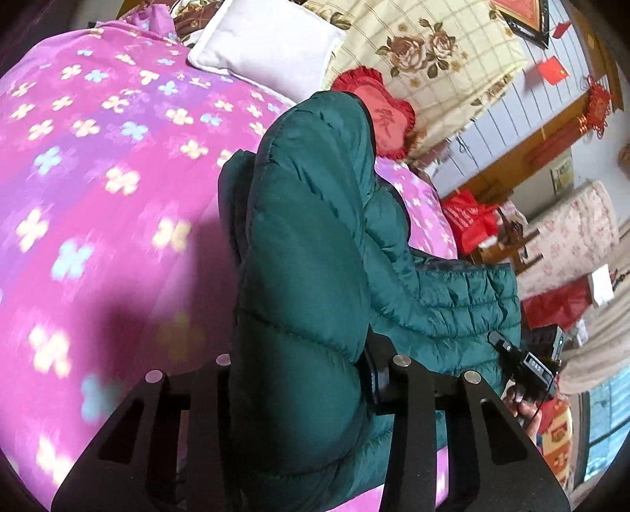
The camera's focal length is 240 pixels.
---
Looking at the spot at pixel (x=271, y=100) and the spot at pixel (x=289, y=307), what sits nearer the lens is the spot at pixel (x=289, y=307).
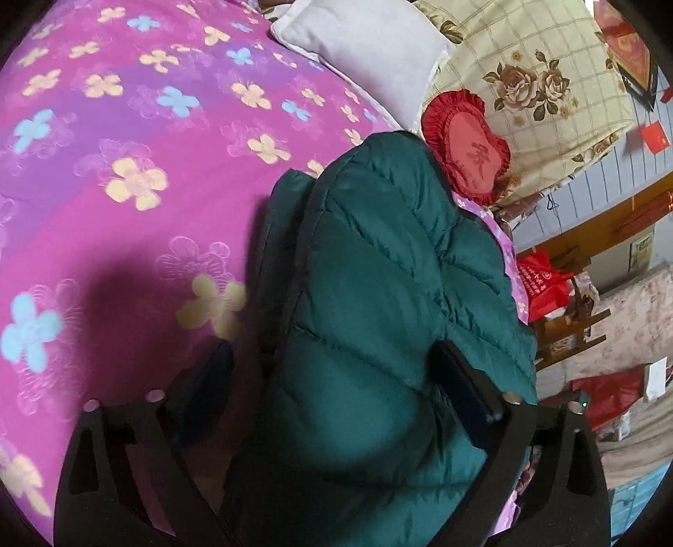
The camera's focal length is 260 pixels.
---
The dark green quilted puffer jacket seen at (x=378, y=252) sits 10.3 centimeters from the camera.
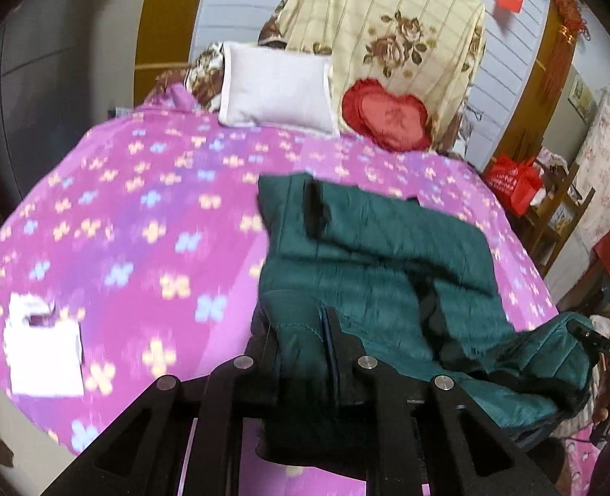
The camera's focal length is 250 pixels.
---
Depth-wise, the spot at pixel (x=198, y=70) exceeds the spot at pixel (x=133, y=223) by 41.7 centimeters.
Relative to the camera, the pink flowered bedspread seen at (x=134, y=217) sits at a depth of 33.5 centimeters.
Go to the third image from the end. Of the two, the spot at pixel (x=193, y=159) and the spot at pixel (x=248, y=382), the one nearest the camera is the spot at pixel (x=248, y=382).
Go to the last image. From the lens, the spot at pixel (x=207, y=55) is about 78.5 centimeters away.
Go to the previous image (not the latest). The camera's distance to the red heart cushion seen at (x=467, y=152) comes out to 70.5 centimeters.
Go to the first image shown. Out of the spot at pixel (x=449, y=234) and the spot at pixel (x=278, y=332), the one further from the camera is the spot at pixel (x=449, y=234).
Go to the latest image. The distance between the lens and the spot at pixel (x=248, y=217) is 40.0 centimeters.
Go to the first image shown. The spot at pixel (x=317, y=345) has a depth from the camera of 6.7 centimeters.
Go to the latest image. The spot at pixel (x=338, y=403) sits 6.3 centimeters from the camera.
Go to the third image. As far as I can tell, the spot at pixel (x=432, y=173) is 86.9 centimeters from the camera.
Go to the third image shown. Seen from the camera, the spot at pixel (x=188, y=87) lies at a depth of 74.8 centimeters.
